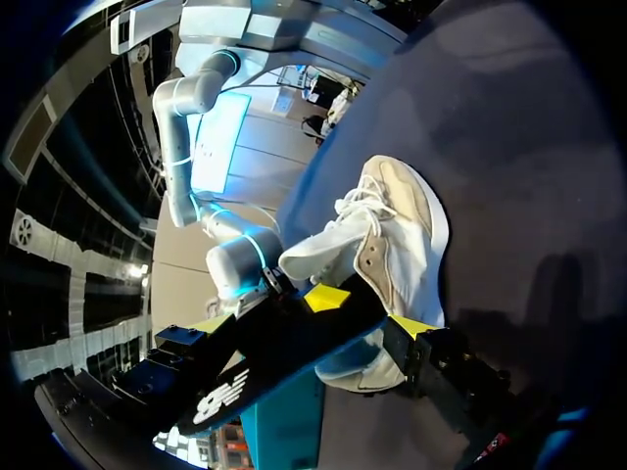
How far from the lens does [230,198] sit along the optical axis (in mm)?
2158

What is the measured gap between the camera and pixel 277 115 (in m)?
2.583

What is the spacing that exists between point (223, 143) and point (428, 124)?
1978 mm

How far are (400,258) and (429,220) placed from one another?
0.061 meters

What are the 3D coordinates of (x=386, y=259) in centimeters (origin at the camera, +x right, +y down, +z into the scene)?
(6.1, 1.6, 16.1)

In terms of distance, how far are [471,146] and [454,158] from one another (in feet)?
0.095

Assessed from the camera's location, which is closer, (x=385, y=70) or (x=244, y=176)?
(x=385, y=70)

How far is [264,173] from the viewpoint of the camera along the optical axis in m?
2.392

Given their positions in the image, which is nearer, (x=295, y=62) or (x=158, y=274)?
(x=295, y=62)

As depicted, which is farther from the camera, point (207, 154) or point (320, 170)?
point (207, 154)

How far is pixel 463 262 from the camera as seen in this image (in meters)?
0.166

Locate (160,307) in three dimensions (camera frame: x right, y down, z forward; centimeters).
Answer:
(-170.0, 76.4, 177.8)

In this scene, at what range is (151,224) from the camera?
475.4 centimetres

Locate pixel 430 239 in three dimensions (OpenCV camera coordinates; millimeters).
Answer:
(118, -1, 181)

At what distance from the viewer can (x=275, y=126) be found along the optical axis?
2.540m

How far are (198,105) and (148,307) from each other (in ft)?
23.122

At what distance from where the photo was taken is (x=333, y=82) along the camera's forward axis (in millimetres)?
2036

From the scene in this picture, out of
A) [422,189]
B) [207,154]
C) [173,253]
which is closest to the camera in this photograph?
[422,189]

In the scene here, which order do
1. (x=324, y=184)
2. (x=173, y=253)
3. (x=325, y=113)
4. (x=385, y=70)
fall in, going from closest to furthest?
1. (x=385, y=70)
2. (x=324, y=184)
3. (x=173, y=253)
4. (x=325, y=113)

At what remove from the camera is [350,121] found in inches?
18.49

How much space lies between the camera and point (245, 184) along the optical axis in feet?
7.366

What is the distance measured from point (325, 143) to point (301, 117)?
8.250ft

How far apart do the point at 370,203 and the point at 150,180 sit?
6845 mm
